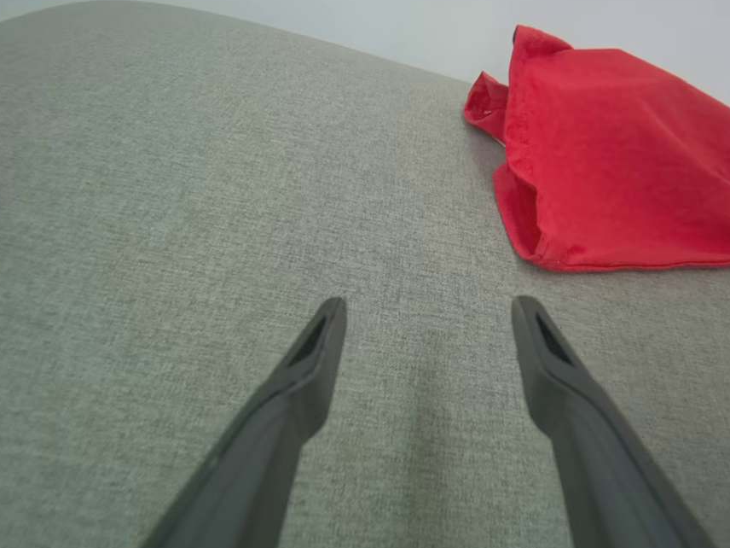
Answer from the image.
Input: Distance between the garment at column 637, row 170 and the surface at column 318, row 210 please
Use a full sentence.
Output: The 3D distance between the garment at column 637, row 170 and the surface at column 318, row 210 comes to 6.7 inches.
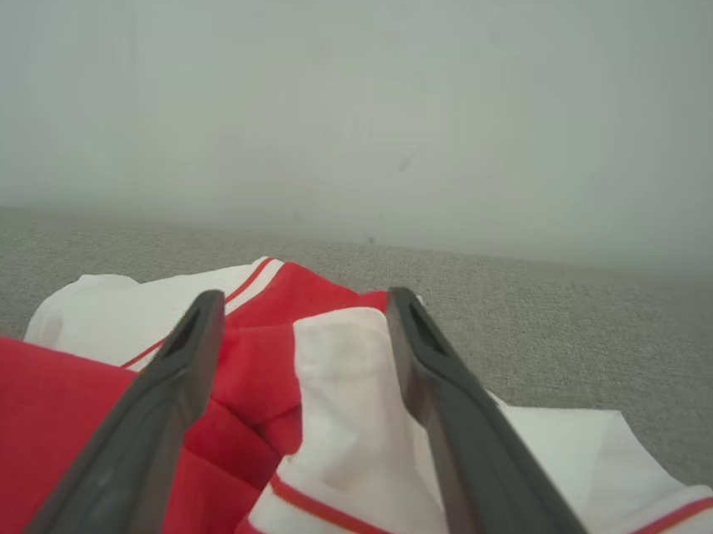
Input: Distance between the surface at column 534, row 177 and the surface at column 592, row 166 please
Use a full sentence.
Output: The 3D distance between the surface at column 534, row 177 and the surface at column 592, row 166 comes to 1.8 inches.
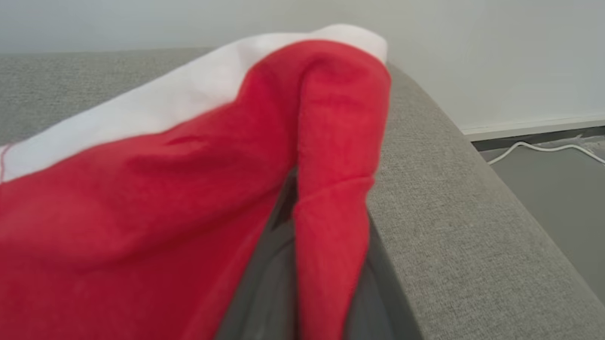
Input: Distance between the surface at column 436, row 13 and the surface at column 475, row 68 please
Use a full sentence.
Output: The 3D distance between the surface at column 436, row 13 and the surface at column 475, row 68 comes to 6.1 inches.
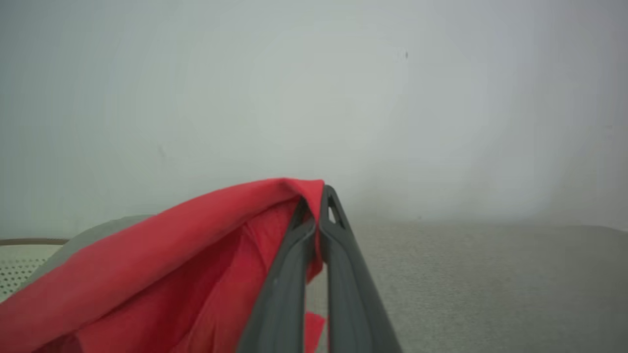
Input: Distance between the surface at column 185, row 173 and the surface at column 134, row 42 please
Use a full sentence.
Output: The 3D distance between the surface at column 185, row 173 and the surface at column 134, row 42 comes to 8.2 inches.
